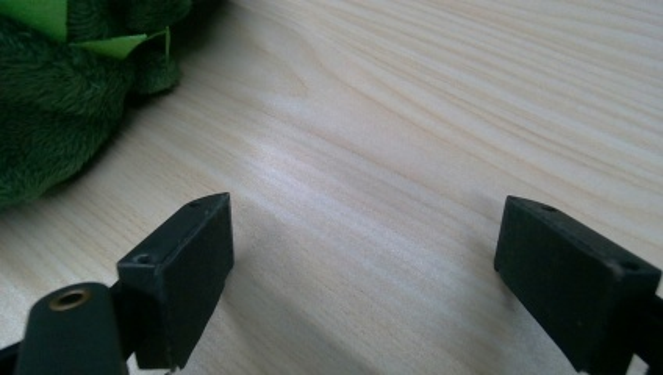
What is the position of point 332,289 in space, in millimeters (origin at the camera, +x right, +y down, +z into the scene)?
(0, 30, 99)

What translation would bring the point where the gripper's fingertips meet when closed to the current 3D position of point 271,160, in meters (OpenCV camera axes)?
(-0.030, -0.016, 0.008)

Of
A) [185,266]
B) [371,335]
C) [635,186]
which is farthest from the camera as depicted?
[635,186]

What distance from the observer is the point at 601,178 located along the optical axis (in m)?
0.116

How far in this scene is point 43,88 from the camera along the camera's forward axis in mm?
97

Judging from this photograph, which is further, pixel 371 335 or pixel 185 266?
pixel 371 335

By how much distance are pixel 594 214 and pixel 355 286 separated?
8.2cm

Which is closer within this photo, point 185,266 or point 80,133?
point 185,266

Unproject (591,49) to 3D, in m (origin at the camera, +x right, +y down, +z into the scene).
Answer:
(0.115, -0.061, 0.148)

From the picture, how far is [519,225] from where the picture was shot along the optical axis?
0.262ft

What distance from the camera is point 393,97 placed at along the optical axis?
135mm

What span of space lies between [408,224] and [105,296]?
0.270ft

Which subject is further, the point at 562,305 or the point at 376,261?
the point at 376,261

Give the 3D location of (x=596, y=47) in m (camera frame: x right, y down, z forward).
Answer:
(0.117, -0.062, 0.149)

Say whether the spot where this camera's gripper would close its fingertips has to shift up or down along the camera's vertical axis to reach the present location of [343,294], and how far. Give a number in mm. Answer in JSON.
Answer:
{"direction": "down", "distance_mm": 24}

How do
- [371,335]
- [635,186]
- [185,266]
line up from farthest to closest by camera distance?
[635,186], [371,335], [185,266]

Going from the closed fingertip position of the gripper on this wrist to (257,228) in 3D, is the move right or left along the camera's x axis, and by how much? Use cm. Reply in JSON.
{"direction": "left", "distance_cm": 3.2}

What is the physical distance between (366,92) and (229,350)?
4.04 inches

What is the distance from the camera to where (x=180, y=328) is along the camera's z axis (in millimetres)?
62

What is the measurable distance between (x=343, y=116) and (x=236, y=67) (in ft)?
0.171

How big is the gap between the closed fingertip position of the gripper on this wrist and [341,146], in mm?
25

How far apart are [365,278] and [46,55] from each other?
111mm

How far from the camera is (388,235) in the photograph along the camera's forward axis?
10.7 centimetres

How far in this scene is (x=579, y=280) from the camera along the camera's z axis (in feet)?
0.210

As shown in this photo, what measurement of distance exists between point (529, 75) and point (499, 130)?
0.035 metres

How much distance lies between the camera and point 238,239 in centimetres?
10.6

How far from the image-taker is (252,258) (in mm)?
103
